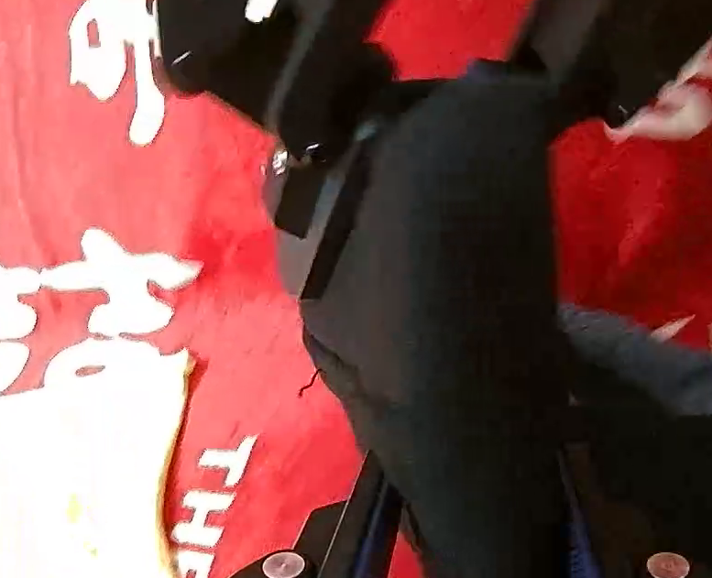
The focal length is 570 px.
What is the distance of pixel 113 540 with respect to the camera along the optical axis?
0.295m

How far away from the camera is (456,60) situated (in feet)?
0.979

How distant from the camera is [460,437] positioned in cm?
9.3

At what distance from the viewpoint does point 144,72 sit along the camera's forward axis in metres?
0.409

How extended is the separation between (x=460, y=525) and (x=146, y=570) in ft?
0.846

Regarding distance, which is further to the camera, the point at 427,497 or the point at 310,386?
the point at 310,386

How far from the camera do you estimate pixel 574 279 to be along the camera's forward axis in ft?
1.070

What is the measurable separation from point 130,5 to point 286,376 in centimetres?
31.0

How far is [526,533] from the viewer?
88 mm

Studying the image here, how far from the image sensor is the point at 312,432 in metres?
0.303

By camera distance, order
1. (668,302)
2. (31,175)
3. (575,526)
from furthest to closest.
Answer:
(31,175) → (668,302) → (575,526)

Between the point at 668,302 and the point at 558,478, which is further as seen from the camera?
the point at 668,302

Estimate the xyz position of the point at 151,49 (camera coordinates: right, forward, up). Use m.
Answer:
(-0.168, 0.399, 0.185)

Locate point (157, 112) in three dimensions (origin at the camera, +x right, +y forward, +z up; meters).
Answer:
(-0.165, 0.424, 0.141)

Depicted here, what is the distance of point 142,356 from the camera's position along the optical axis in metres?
0.403

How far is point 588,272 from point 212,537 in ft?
0.878

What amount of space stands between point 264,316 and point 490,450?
0.997 feet

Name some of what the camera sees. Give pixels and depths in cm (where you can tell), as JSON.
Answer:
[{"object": "dark pants", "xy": [472, 272]}, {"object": "red printed cloth", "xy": [15, 71], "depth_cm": 44.2}]
